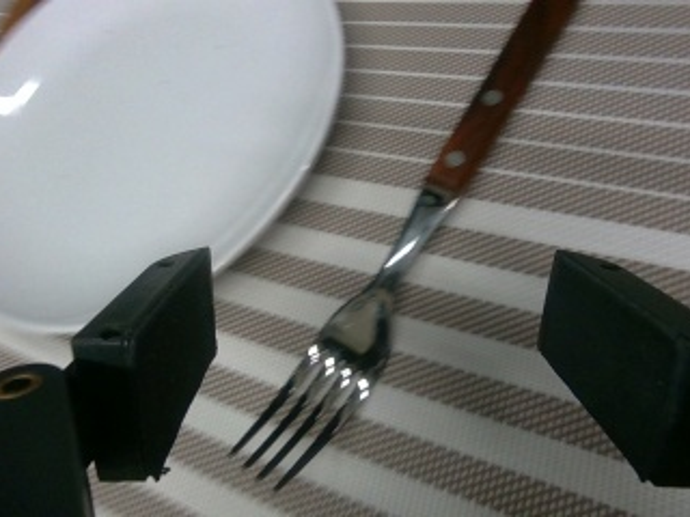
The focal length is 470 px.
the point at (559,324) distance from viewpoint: 9.7 centimeters
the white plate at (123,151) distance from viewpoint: 20.6 centimeters
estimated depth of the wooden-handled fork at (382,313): 15.2 centimeters
